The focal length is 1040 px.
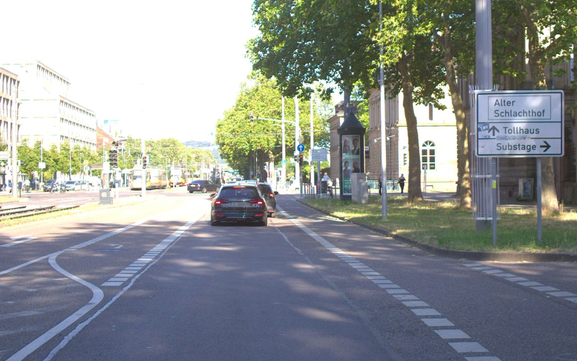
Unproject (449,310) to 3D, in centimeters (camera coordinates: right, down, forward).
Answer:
(170, 136, 1101)

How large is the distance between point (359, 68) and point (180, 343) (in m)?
43.5

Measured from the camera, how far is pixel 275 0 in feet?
171

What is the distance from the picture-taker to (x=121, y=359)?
825 cm

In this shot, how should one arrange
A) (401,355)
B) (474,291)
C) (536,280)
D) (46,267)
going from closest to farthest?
(401,355) → (474,291) → (536,280) → (46,267)

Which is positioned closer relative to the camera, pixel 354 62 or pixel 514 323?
pixel 514 323

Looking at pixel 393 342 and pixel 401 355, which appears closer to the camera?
pixel 401 355

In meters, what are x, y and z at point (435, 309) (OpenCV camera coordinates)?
(1.57, 1.36, 11.11)

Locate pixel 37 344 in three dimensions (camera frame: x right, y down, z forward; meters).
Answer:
(-2.16, 1.40, 8.98)

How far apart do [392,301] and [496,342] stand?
3206mm

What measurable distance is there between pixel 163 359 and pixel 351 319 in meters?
2.64

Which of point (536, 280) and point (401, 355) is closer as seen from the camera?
point (401, 355)

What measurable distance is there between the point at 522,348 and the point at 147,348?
311 centimetres

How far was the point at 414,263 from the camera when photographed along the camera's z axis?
59.6ft

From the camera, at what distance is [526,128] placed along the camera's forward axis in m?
19.2

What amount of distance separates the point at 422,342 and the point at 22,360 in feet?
10.9

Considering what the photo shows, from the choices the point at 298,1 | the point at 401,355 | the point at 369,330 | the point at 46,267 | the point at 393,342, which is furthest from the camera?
the point at 298,1

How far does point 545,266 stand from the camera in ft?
55.0

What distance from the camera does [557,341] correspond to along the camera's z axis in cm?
898

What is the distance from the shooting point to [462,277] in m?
15.1

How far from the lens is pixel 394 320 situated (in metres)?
10.3

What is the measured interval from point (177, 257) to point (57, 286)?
19.8ft

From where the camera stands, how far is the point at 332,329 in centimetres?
969
